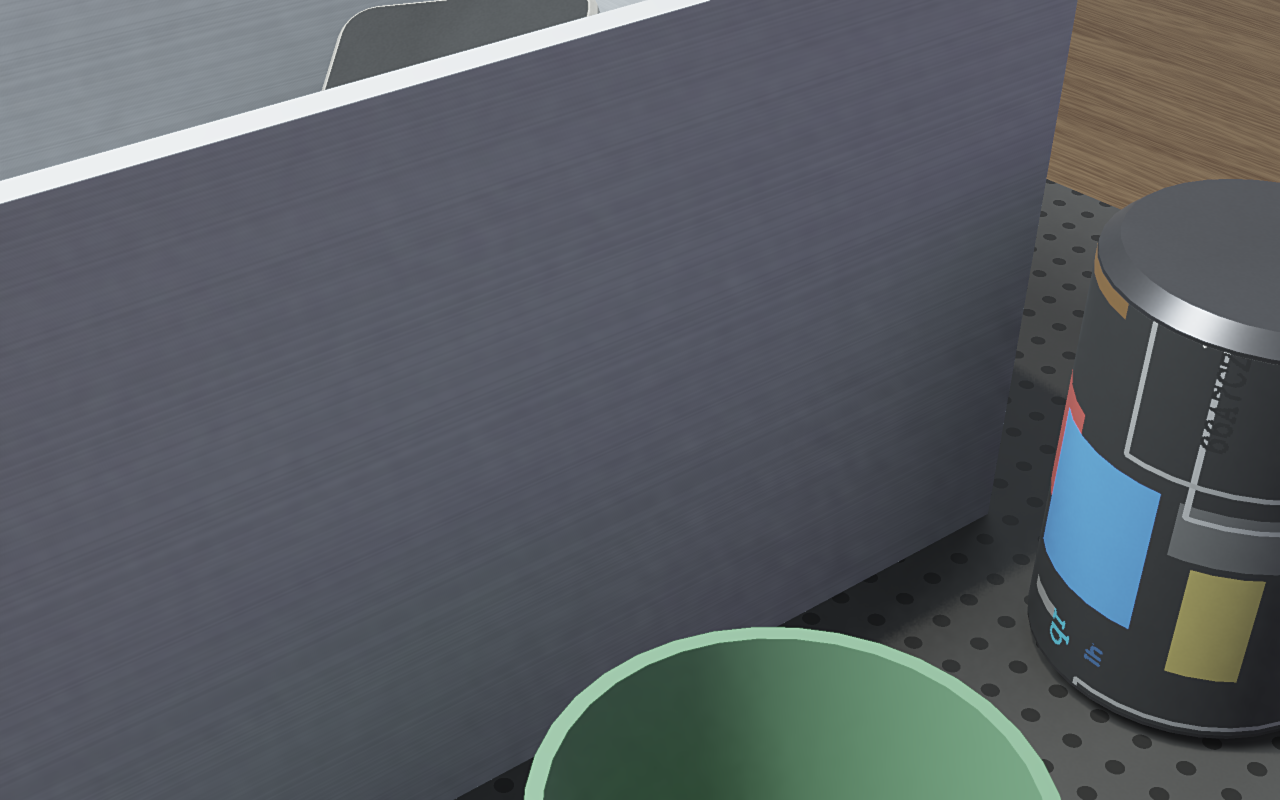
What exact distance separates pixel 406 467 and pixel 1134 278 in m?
0.155

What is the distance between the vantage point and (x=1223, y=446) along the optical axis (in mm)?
368

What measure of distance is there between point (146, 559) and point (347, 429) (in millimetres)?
42

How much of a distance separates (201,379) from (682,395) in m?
0.114

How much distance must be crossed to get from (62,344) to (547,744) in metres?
0.101

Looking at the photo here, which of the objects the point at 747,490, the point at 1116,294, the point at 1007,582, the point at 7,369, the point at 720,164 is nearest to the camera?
the point at 7,369

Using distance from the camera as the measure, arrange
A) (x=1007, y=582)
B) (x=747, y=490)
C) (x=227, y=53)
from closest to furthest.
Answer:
(x=747, y=490) → (x=1007, y=582) → (x=227, y=53)

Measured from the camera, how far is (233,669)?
33.4 centimetres

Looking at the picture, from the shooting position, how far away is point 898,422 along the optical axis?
43.5 centimetres

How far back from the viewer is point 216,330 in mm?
295

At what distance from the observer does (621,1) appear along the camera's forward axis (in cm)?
52.5

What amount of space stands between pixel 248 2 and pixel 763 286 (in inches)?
7.65

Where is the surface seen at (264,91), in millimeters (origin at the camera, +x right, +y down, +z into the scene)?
(-106, -87, 509)

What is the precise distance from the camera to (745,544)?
418 mm

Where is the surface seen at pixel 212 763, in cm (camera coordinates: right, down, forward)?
(-8.1, 6.9, 34.2)

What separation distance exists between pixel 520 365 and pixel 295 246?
61 mm

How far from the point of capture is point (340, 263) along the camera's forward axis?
30.5 cm

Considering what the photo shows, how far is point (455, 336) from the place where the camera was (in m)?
0.329

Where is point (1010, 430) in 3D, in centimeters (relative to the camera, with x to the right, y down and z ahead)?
(10.6, 0.9, 51.5)

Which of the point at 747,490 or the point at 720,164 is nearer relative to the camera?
the point at 720,164

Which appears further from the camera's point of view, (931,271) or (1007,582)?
(1007,582)

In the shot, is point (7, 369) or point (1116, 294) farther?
point (1116, 294)

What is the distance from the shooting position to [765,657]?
12.76 inches
